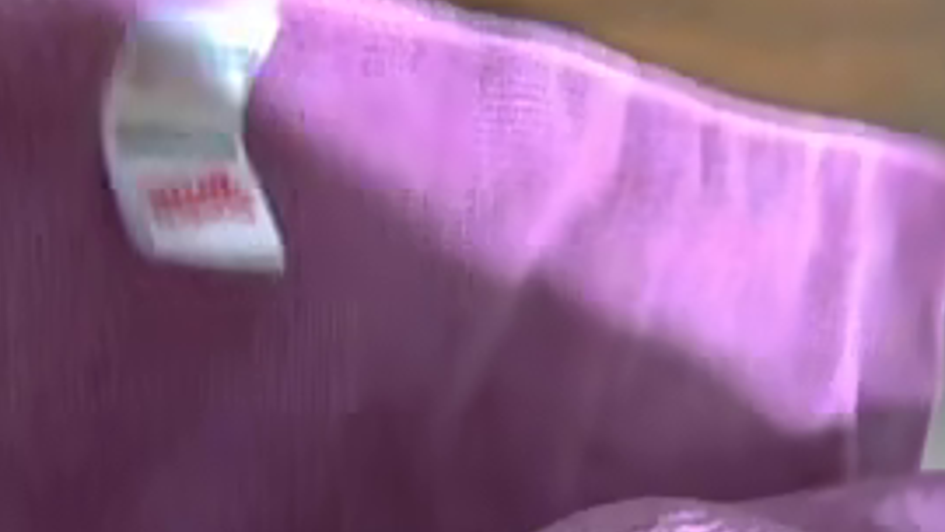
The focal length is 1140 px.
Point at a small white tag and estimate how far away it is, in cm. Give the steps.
Location: (173, 110)
Endpoints: (189, 6), (193, 265)
Apparent size = sqrt((193 - 189)**2 + (265 - 6)**2) = 259 px
Physical size ~ 3.4 cm
Distance from the camera = focal length * physical size / apparent size = 1140 * 3.4 / 259 = 15.0 cm
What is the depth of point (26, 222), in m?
0.139
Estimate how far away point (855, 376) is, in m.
0.304
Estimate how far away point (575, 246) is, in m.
0.216
